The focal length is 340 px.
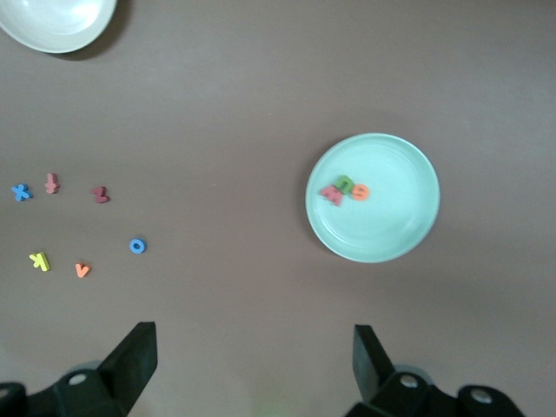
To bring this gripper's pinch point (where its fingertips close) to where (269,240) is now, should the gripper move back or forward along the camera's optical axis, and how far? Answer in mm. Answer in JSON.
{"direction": "forward", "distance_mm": 394}

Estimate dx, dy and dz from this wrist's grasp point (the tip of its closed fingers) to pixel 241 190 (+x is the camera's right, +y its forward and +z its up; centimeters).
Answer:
(-5.2, 37.7, 9.1)

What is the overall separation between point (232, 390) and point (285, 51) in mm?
600

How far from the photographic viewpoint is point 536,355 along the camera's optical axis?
1.908 feet

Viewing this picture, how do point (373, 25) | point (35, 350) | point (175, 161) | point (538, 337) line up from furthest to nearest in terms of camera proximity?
point (35, 350), point (538, 337), point (175, 161), point (373, 25)

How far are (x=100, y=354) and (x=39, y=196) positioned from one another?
30.9 centimetres

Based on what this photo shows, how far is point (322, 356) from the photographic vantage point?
23.84 inches

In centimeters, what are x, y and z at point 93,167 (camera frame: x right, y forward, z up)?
(-30.4, 54.4, 6.9)

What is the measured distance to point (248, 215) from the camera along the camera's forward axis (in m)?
0.55

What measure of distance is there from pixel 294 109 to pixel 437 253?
32.8cm

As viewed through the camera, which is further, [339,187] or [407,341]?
[407,341]

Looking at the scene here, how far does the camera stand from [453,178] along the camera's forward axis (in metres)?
0.52

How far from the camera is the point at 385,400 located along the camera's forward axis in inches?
3.76

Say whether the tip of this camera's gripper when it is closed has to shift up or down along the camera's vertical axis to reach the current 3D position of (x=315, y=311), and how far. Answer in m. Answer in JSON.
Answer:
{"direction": "down", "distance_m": 0.117}

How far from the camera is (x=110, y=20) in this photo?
0.49m

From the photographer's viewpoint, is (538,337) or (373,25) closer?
(373,25)

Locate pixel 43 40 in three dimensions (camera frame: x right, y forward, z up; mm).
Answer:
(-347, 488, 248)

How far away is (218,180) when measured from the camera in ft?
1.76

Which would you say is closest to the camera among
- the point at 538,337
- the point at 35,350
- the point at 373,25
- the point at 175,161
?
the point at 373,25

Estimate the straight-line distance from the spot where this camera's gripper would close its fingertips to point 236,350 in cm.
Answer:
49.4

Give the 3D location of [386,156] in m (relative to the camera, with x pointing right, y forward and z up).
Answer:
(0.161, 0.510, 0.081)

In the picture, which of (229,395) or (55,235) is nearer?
(55,235)

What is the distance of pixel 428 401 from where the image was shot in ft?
0.32

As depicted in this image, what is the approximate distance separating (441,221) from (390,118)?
184mm

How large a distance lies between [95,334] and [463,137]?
0.71 metres

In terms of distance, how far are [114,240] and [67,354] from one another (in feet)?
0.85

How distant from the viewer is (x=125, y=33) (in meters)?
0.49
